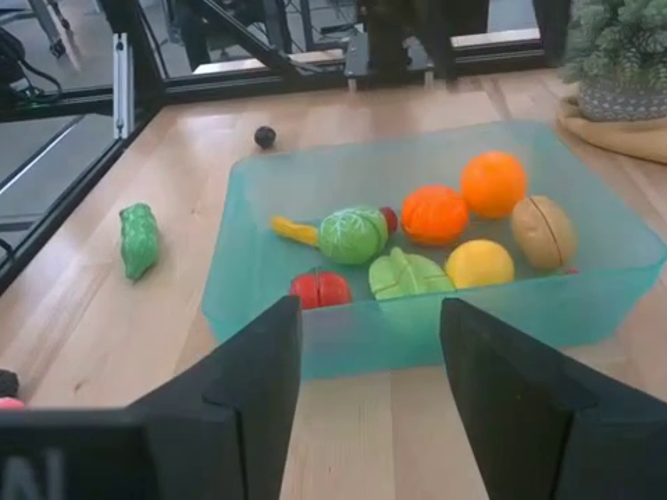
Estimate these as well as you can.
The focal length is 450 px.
Q1. Suppose the pale green cabbage at 352,235 gets carried past the orange round fruit at 495,182 to its far side. Would it go right or left across the image?
A1. Right.

Q2. Which side of the shallow translucent teal-green plastic tupperware at 613,279 is its near side to the gripper, left or right, as the camera sees it?
A2. Left.

Q3. Using the usual image convention with the origin at the top-left corner, which has a greater row index: the orange round fruit at 495,182 or the shallow translucent teal-green plastic tupperware at 613,279?
A3. The shallow translucent teal-green plastic tupperware.

Q4. To swap the orange round fruit at 495,182 and the shallow translucent teal-green plastic tupperware at 613,279, which way should someone at the camera slide the shallow translucent teal-green plastic tupperware at 613,279, right or left?
A4. Left.

Q5. If the arm on the image's left takes whichever of the two is further left, which does it take, the red tomato at 318,286 or the yellow lemon at 481,261?
A5. The red tomato.

Q6. Using a heat-style depth colormap where near is light and far is dark, would the orange round fruit at 495,182 or the shallow translucent teal-green plastic tupperware at 613,279 be the lighter patch? Answer the shallow translucent teal-green plastic tupperware at 613,279 or the orange round fruit at 495,182.
A6. The shallow translucent teal-green plastic tupperware.

